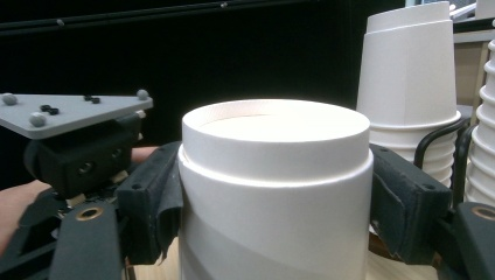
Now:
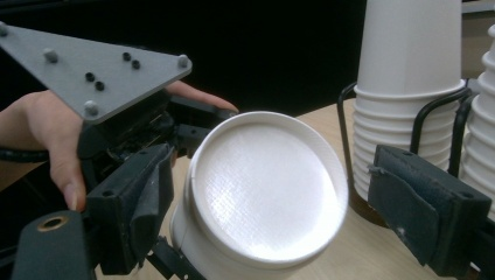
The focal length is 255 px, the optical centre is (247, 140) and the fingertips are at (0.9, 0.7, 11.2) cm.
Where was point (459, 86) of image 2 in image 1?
[455, 118]
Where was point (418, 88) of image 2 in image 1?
[417, 119]
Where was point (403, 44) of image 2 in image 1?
[401, 77]
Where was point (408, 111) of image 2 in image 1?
[409, 141]
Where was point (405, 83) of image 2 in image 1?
[405, 114]
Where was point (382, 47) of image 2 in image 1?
[381, 79]
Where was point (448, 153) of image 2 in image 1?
[449, 182]
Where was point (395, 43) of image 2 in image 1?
[393, 76]
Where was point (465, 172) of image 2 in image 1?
[469, 202]
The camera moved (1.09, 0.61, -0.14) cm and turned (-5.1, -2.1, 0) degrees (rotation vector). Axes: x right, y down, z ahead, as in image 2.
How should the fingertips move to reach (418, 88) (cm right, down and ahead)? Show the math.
In image 1: (417, 119)
Lens distortion: small
With the camera's turn undone = (417, 119) rotated by (5.1, 2.1, 0) degrees = (433, 95)
Parallax in x = 433 − 418 = 15 px
Pixels from centre = 433 − 247 = 186 px
Depth = (focal length × move right − pixels from centre × move ahead) / parallax = (255 × 1.09 − 186 × (-0.14)) / 15 = (277.95 − (-26.04)) / 15 = 303.99 / 15 = 20.3 cm
Right of the camera ≈ 13.8 cm
Down from the camera ≈ -4.2 cm
From the fingertips = (right, down, depth) − fingertips = (13.8, -4.2, 20.3) − (0.9, 0.7, 11.2) = (12.9, -4.9, 9.1) cm
Between the fingers? no
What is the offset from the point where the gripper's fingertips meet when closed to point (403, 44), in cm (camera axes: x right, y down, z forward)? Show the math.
In image 1: (401, 77)
Lens distortion: small
With the camera's turn undone = (401, 77) rotated by (5.1, 2.1, 0) degrees = (418, 50)
Parallax in x = 418 − 403 = 15 px
Pixels from centre = 418 − 247 = 171 px
Depth = (focal length × move right − pixels from centre × move ahead) / parallax = (255 × 1.09 − 171 × (-0.14)) / 15 = (277.95 − (-23.94)) / 15 = 301.89 / 15 = 20.1 cm
Right of the camera ≈ 12.5 cm
Down from the camera ≈ -7.6 cm
From the fingertips = (right, down, depth) − fingertips = (12.5, -7.6, 20.1) − (0.9, 0.7, 11.2) = (11.6, -8.3, 8.9) cm
Between the fingers? no
